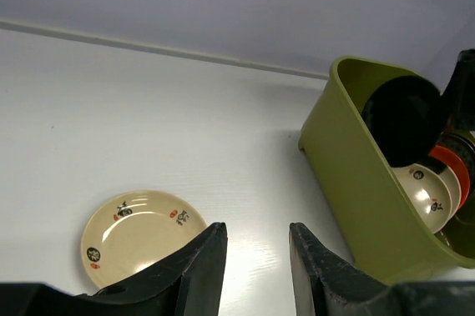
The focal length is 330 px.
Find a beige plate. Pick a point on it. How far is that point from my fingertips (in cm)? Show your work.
Where the fingertips would meet: pixel (256, 228), depth ≈ 14.9 cm
Beige plate: pixel (142, 225), depth ≈ 40.5 cm
Forward = object depth - fingertip depth = 40.5 - 14.9 = 25.6 cm
Right of the fingertips ≈ -15.2 cm
Down from the fingertips ≈ 2.5 cm
Straight-line distance = sqrt(forward^2 + right^2 + down^2) = sqrt(25.6^2 + (-15.2)^2 + 2.5^2) = 29.9 cm
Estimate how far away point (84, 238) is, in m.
0.360
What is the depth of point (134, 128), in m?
0.487
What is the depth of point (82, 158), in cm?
42.7
